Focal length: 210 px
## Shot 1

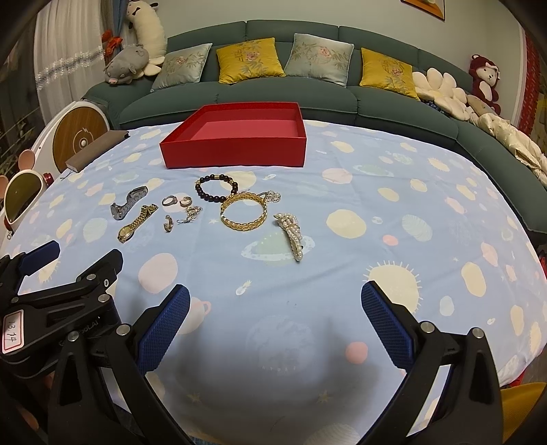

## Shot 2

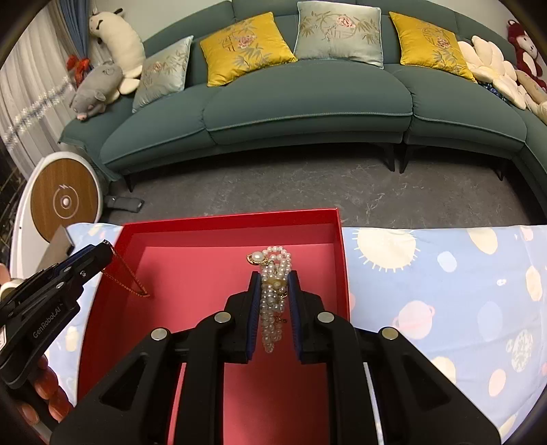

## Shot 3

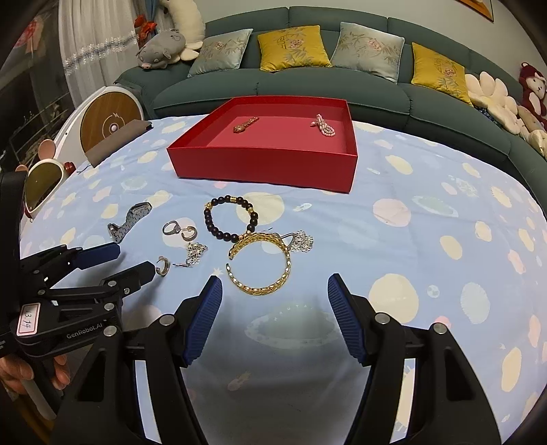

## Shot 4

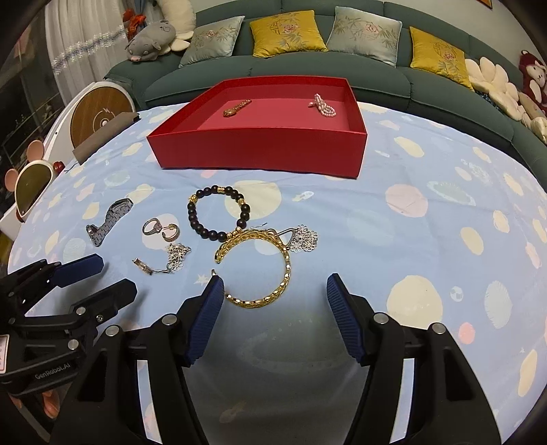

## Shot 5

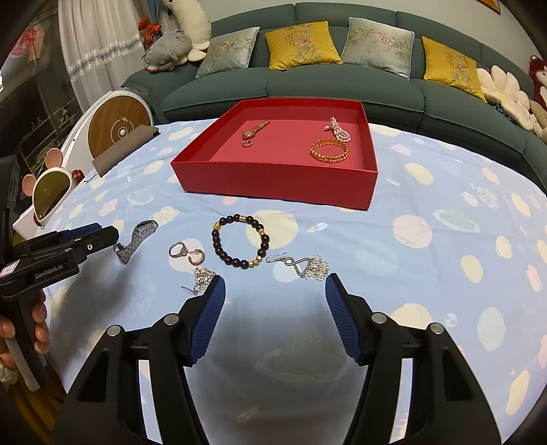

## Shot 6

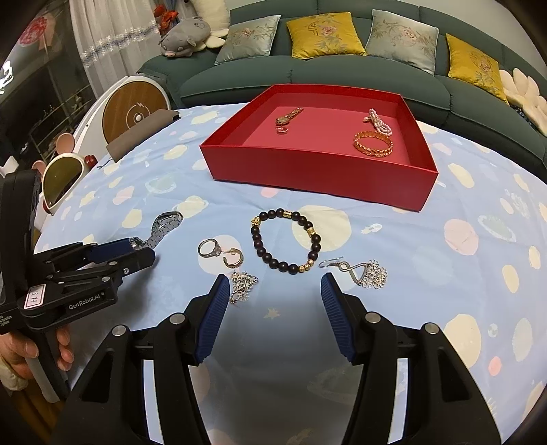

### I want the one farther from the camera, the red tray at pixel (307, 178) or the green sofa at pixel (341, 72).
Farther: the green sofa

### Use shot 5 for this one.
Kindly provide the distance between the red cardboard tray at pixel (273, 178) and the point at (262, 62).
51.8 inches

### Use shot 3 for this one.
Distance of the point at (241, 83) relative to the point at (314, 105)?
Somewhere around 27.7 inches.

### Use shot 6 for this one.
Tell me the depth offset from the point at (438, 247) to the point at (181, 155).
Depth difference is 6.5 inches.

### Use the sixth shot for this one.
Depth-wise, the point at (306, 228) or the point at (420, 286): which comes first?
The point at (420, 286) is in front.

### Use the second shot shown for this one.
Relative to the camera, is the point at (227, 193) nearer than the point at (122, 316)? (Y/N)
N

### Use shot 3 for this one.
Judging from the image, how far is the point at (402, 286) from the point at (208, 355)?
About 6.7 inches apart.

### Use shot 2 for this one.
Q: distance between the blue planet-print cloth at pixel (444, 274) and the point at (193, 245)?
Straight line: 10.4 inches.

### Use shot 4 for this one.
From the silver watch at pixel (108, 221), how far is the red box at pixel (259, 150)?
I get 7.4 inches.

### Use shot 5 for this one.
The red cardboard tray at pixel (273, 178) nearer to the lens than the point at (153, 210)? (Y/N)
Y

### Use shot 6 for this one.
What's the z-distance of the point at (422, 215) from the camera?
That's 6.7 inches.

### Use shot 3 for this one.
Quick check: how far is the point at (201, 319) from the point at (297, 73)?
About 43.3 inches apart.

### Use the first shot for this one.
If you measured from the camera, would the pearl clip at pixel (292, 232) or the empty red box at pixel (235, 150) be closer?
The pearl clip is the nearer one.

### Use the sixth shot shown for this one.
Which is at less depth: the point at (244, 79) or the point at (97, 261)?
The point at (97, 261), I think.

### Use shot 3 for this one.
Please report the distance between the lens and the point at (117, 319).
3.5 inches.

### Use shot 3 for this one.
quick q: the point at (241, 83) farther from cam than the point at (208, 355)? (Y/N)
Y

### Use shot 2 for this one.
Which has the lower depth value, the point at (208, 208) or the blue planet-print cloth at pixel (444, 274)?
The blue planet-print cloth at pixel (444, 274).

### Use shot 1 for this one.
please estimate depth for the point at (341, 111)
Close to 34.8 inches.

